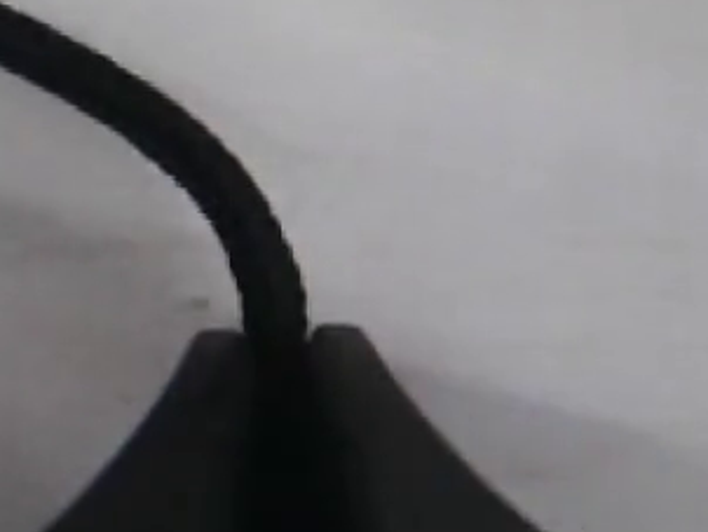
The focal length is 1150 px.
distance from camera to pixel x=402, y=399 (inches): 4.0
distance from camera to pixel x=214, y=481 (inches): 3.4
distance from camera to pixel x=547, y=296 (inches): 7.6
distance from camera to pixel x=233, y=29 (inches): 6.8
distance from camera to pixel x=71, y=5 (inches): 6.5
